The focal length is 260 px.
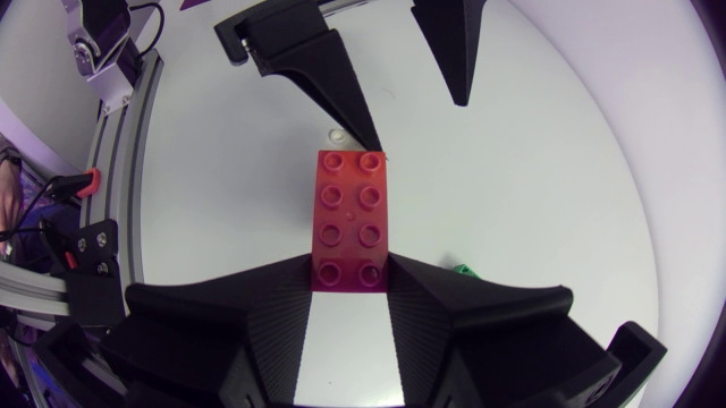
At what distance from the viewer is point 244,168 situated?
9.55 inches

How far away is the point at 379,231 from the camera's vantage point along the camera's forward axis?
0.110m

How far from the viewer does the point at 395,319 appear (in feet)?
0.288

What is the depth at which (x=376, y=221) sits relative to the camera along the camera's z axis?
0.370 ft

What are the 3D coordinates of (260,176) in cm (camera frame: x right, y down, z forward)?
(-9.1, -1.4, 24.1)

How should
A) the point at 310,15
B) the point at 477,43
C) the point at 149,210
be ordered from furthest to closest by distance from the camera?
the point at 149,210 → the point at 477,43 → the point at 310,15

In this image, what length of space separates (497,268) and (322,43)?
0.822 ft

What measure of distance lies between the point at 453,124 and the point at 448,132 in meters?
0.015

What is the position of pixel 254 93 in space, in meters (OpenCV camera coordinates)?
(-0.119, -0.117, 0.280)

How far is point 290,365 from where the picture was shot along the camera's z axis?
0.068 meters

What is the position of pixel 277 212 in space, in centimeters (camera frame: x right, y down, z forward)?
(-7.0, 2.0, 23.0)

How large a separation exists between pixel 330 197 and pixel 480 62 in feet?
1.249

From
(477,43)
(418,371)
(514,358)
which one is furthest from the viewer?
(477,43)

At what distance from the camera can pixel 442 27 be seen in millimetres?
131

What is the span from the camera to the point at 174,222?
0.703 feet

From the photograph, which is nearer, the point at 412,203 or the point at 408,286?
the point at 408,286

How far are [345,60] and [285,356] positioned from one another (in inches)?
4.28

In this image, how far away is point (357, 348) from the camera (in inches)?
7.52

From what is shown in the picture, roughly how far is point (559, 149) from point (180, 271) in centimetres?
51.1

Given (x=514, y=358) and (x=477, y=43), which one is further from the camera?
(x=477, y=43)

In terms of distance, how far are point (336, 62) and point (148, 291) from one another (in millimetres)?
100

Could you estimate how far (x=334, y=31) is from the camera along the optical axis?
0.088 m

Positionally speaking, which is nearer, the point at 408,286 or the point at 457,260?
the point at 408,286
